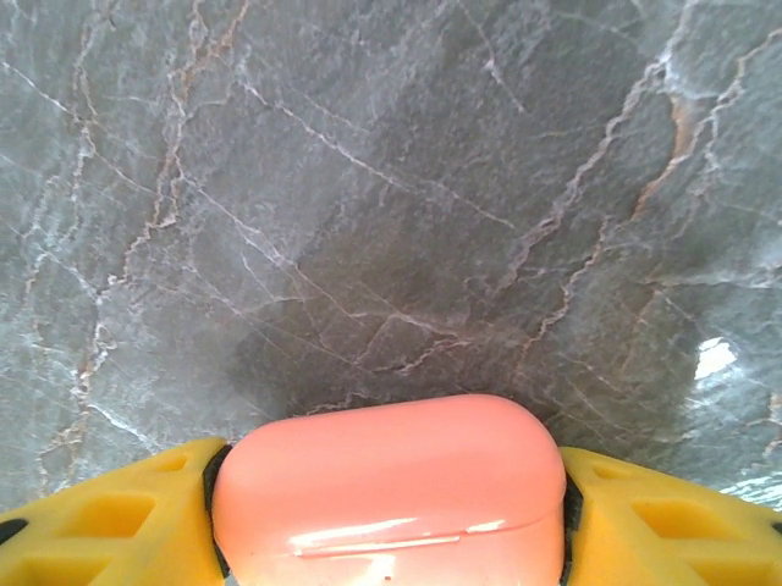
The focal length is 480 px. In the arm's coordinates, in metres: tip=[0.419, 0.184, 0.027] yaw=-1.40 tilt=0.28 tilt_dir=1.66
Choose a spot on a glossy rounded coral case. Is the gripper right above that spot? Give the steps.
Glossy rounded coral case: at (391, 490)
Going straight down, the gripper lands at: (397, 468)
Gap right in the picture ~ 0.004 m
Gap up in the picture ~ 0.015 m (measured in the arm's xy plane; from this camera angle, the point appears below the landing spot)
Picture right, in the arm's axes = (cos(yaw), sin(yaw)) = (cos(-1.40), sin(-1.40)) = (0.170, -0.985)
Picture up, in the arm's axes = (-sin(yaw), cos(yaw)) = (0.985, 0.170)
Move = gap right * picture right + gap up * picture up = 0.004 * (0.170, -0.985) + 0.015 * (0.985, 0.170) = (0.015, -0.001) m
Goal = tip + move = (0.419, 0.184) + (0.015, -0.001) = (0.434, 0.183) m
Distance to move = sqrt(0.015**2 + (-0.001)**2) = 0.015 m
Lined up (within 0.02 m)? 0.015 < 0.02, so yes
